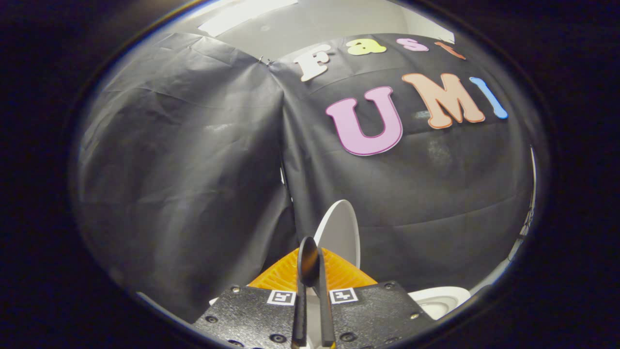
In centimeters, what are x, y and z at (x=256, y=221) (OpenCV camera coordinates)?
(-17.9, 15.5, 44.7)

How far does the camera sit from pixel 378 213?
500 mm

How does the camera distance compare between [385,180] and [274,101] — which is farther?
[274,101]

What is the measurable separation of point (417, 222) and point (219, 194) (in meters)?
0.641

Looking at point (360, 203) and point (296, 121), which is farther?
point (296, 121)

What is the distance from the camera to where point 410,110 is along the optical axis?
451 mm

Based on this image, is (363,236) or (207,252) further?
(363,236)

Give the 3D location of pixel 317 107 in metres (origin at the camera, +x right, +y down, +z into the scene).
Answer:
(0.016, -0.381, 0.665)

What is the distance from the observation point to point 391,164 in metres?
0.492

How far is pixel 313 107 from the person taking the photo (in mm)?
682

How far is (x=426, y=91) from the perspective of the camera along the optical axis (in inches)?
15.79

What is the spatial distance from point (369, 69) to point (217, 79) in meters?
0.765

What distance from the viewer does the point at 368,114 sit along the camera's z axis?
535 mm

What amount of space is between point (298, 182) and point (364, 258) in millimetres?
428

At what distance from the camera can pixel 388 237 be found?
47.6 centimetres

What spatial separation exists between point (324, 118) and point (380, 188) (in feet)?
1.352

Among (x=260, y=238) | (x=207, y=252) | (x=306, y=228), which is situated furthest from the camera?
(x=306, y=228)

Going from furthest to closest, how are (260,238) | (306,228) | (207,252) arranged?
(306,228), (260,238), (207,252)

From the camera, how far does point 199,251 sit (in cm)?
27.3

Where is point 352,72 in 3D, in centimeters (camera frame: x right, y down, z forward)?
(18.3, -57.5, 56.2)

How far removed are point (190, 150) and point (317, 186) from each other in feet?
1.579

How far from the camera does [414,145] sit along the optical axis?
1.487ft

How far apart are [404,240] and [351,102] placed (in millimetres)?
652
